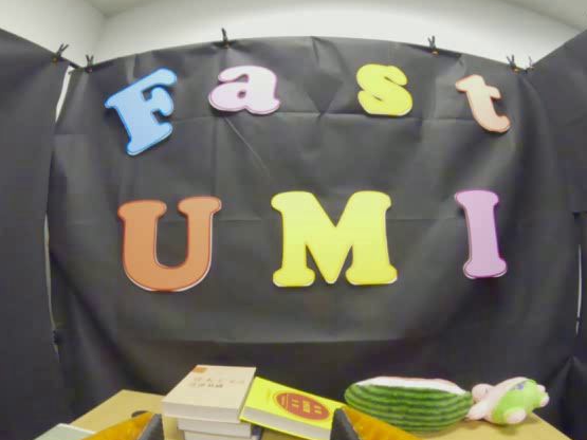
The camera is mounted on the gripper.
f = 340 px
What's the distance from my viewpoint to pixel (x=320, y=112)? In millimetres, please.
1097mm
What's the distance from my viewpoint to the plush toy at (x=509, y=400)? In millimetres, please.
562mm
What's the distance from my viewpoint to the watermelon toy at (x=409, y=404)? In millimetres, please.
606mm
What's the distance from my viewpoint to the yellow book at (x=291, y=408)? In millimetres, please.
606mm
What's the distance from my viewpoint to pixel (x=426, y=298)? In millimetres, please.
936mm
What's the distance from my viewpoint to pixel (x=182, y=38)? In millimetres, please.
1235mm
